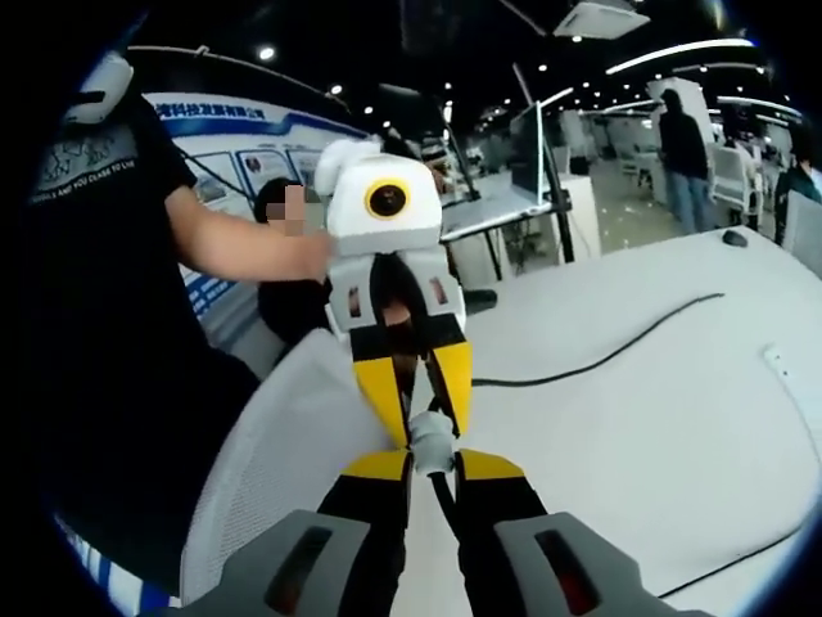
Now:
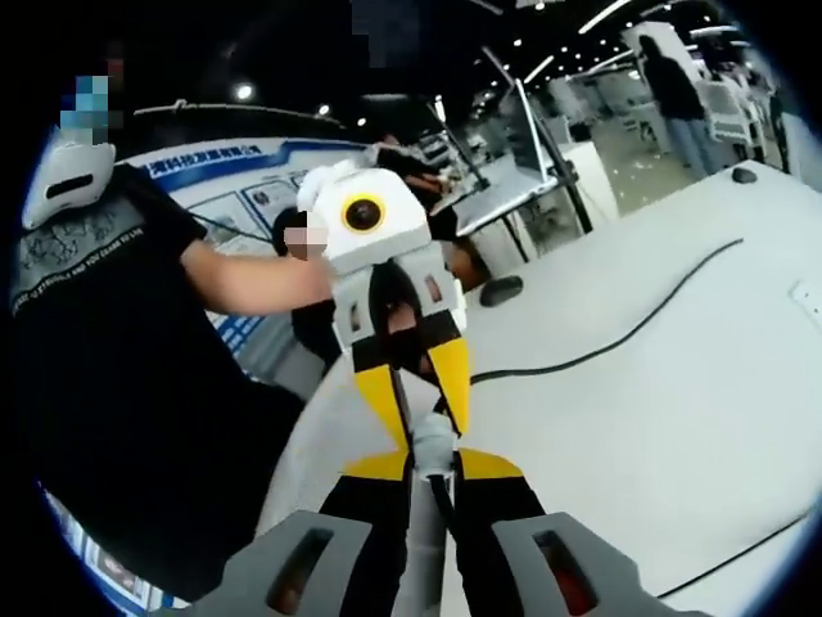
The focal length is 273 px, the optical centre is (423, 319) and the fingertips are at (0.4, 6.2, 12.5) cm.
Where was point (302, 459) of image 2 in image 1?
[253, 437]
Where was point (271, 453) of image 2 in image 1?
[219, 427]
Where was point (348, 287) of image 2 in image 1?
[347, 271]
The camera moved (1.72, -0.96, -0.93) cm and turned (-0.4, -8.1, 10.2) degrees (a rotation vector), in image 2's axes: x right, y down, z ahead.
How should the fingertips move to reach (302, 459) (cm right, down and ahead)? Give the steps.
Same point in image 1: (253, 437)
Lens distortion: too large to triangulate
Estimated depth ≈ 26.8 cm
Right of the camera ≈ -14.3 cm
Down from the camera ≈ 16.6 cm
From the fingertips = (right, down, depth) − fingertips = (-14.3, 16.6, 26.8) − (0.4, 6.2, 12.5) = (-14.7, 10.4, 14.3) cm
Between the fingers? no
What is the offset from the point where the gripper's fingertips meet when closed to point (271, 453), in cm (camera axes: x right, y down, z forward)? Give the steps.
Same point in image 1: (219, 427)
Lens distortion: too large to triangulate
Estimated depth ≈ 26.5 cm
Right of the camera ≈ -18.5 cm
Down from the camera ≈ 16.3 cm
From the fingertips = (right, down, depth) − fingertips = (-18.5, 16.3, 26.5) − (0.4, 6.2, 12.5) = (-18.9, 10.1, 14.0) cm
Between the fingers? no
